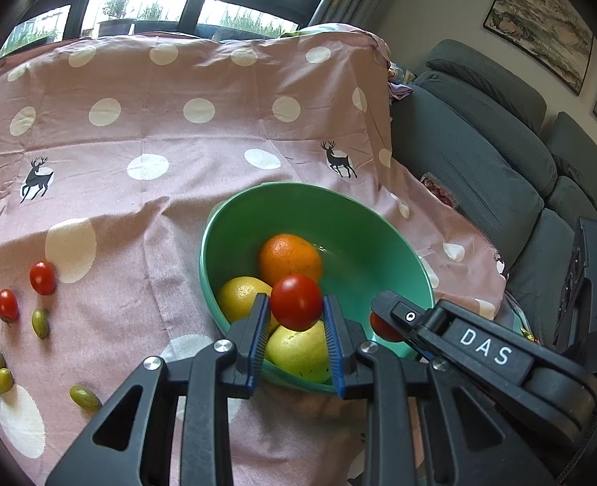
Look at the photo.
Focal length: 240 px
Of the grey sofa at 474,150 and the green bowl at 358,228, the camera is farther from the grey sofa.
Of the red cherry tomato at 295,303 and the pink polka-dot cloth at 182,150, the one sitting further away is the pink polka-dot cloth.
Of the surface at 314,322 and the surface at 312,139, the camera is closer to the surface at 314,322.
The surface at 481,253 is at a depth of 47.3 centimeters.
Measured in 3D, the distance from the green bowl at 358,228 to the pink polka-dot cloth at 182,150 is 29.8 centimeters.
